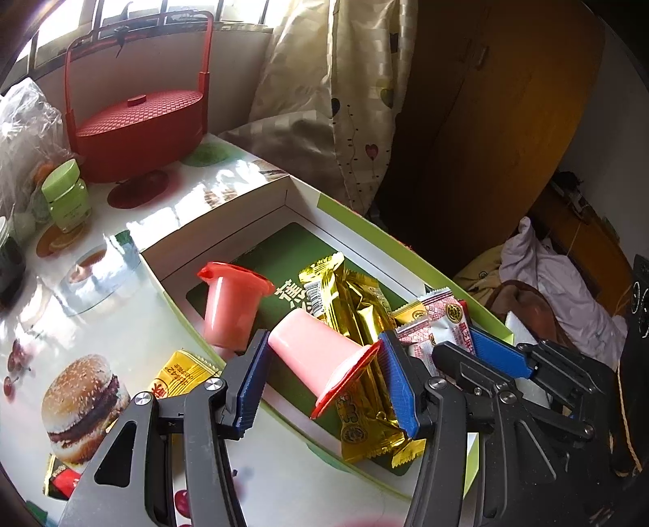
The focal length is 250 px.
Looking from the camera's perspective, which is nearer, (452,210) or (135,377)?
(135,377)

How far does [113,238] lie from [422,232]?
3.149ft

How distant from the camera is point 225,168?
0.271 meters

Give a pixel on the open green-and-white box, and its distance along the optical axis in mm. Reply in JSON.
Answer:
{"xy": [365, 227], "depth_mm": 197}

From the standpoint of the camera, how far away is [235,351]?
12.7 centimetres

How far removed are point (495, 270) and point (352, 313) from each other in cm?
81.3

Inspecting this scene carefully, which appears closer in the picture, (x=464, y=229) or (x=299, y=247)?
(x=299, y=247)

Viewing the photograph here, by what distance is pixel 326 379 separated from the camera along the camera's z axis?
9.4 cm

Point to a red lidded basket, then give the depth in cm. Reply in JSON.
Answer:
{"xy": [138, 126], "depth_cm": 19.2}

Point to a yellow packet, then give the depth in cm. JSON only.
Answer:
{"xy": [183, 373], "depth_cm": 11.3}

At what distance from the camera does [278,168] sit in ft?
0.961

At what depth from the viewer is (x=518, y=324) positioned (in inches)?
7.45

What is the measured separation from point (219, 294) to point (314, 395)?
0.265 ft

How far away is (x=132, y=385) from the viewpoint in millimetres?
109

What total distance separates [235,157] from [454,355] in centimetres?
32.6

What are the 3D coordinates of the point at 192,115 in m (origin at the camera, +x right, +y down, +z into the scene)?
(-0.177, -0.213, 0.255)

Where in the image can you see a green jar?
[67,195]

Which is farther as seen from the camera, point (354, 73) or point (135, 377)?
point (354, 73)

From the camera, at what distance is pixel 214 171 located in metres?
0.264

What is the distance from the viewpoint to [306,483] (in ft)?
0.333

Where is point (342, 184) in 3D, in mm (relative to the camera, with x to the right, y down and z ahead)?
(45, -198, 536)

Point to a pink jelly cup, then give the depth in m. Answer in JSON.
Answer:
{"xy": [316, 353], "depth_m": 0.100}
